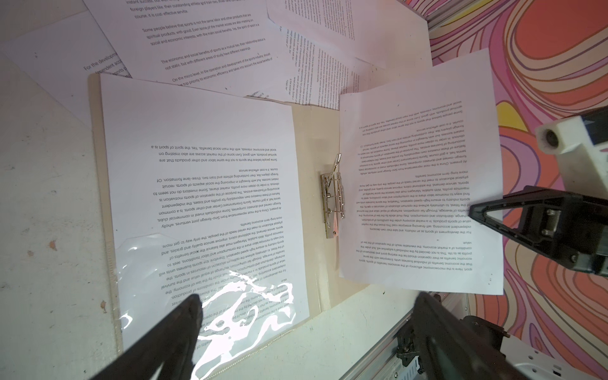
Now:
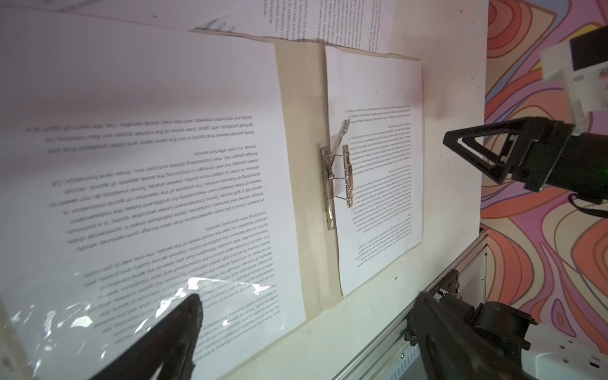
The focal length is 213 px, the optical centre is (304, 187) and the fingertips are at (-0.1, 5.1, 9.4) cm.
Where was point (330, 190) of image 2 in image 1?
[328, 206]
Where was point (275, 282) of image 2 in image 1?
[286, 276]
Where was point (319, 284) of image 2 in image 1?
[320, 285]
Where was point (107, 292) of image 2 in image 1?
[173, 262]
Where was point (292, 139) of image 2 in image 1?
[301, 166]
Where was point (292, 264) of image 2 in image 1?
[299, 263]
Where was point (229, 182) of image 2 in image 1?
[258, 192]
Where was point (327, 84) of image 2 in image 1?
[326, 131]
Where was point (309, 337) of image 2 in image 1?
[312, 335]
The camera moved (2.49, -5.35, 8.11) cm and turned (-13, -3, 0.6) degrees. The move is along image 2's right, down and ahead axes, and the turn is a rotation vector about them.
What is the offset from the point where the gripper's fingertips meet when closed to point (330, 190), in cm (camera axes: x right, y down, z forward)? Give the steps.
Match in image 1: (328, 206)
Lens distortion: small
With the camera's turn undone = (328, 206) rotated by (13, 3, -0.6) degrees = (340, 157)
Shift in y = 157 - 190 = -33 px
Pixels from centre = 157 - 187 = -30 px
Depth = (focal length * move down - pixels from centre * move ahead) / shift = (213 * (-5.35) - (-30) * 8.11) / (-33) = (-1139.55 - (-243.3)) / (-33) = -896.25 / (-33) = 27.2 cm
Right of the camera = (x - centre x) * depth / focal length = (330 - 304) * 27.2 / 213 = 3.3 cm
Down from the camera = (y - centre y) * depth / focal length = (190 - 187) * 27.2 / 213 = 0.4 cm
Offset = (right, down, depth) - fingertips = (3.3, 0.4, 27.2) - (-0.1, 5.1, 9.4) = (3.4, -4.7, 17.8) cm
Between the fingers? no
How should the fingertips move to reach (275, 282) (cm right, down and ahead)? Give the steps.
Match in image 1: (286, 276)
Lens distortion: small
With the camera's turn undone = (286, 276) rotated by (13, 3, -0.6) degrees = (299, 223)
Shift in y = 223 - 282 = -59 px
Pixels from centre = 223 - 187 = 36 px
Depth = (focal length * move down - pixels from centre * move ahead) / shift = (213 * (-5.35) - 36 * 8.11) / (-59) = (-1139.55 - 291.96) / (-59) = -1431.51 / (-59) = 24.3 cm
Right of the camera: about -3.2 cm
Down from the camera: about 10.1 cm
Offset = (right, down, depth) - fingertips = (-3.2, 10.1, 24.3) - (-0.1, 5.1, 9.4) = (-3.1, 5.0, 14.9) cm
Between the fingers? no
